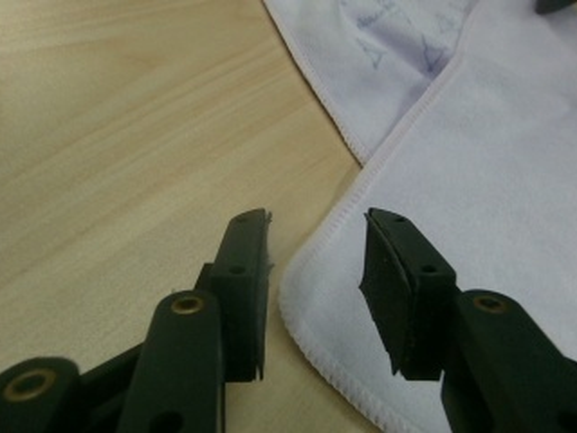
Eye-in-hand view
farther from camera: point (323, 49) than point (35, 101)? Answer in JSON. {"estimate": true}
What's the depth of the stitched hem at pixel (321, 347) in this frame in cm? No need to be exact. Answer in JSON. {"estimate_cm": 13}
In this image, which is closer: point (417, 399) or point (388, 329)? Answer in JSON. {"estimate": "point (388, 329)"}
distance camera point (453, 103)
Report lengths in cm. No need to be exact. Answer in JSON. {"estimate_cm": 22}
Could you check which is nearer to the camera, point (457, 123) or point (123, 221)? Answer in JSON. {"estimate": "point (123, 221)"}
Give the 3D distance separating point (453, 103) and the stitched hem at pixel (321, 347). Report lengths in cm. No need to be exact. Answer in JSON. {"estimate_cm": 17}
